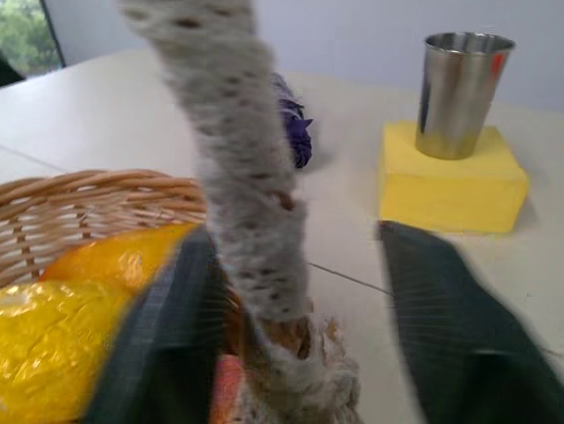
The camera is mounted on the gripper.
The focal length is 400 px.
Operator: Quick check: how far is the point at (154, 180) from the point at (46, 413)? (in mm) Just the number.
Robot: 110
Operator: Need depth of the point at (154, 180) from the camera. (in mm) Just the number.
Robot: 197
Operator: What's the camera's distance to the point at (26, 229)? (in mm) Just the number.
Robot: 195
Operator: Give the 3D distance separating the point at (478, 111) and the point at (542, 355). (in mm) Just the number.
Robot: 268
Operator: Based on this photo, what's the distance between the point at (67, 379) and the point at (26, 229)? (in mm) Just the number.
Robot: 103
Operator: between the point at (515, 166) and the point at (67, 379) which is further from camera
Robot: point at (515, 166)
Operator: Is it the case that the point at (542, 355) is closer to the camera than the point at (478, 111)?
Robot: yes
